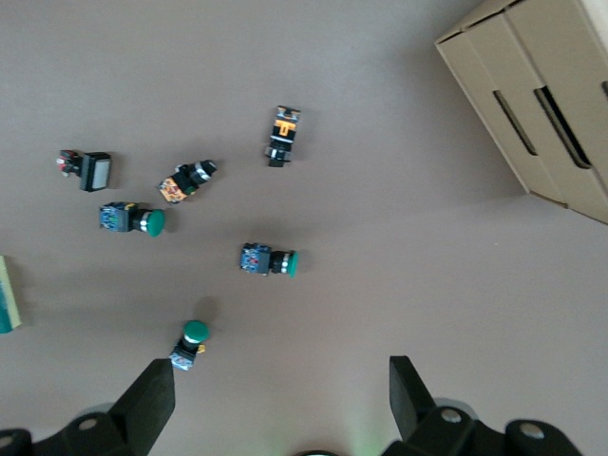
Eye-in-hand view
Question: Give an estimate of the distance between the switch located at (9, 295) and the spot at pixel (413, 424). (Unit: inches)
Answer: Looks like 26.0 inches.

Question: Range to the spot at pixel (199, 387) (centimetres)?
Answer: That's 62.1 centimetres.

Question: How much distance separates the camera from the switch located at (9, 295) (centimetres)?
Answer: Approximately 55.8 centimetres.

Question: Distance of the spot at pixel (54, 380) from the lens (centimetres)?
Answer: Approximately 62.2 centimetres.

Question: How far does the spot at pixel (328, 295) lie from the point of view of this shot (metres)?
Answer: I'd say 0.562 metres.

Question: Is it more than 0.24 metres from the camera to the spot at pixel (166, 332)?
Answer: yes

